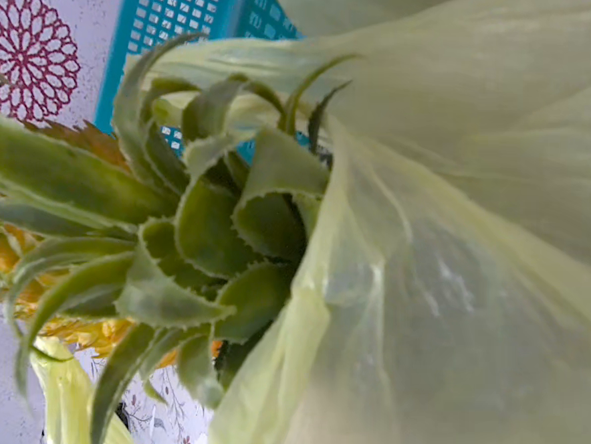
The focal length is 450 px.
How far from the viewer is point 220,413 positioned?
9.0cm

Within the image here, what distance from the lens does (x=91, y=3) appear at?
678 mm

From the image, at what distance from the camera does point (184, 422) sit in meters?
0.40

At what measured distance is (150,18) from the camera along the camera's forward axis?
18.34 inches

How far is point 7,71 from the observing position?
61.5 centimetres

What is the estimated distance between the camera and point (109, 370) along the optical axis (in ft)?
0.36

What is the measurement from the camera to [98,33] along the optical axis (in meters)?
0.69
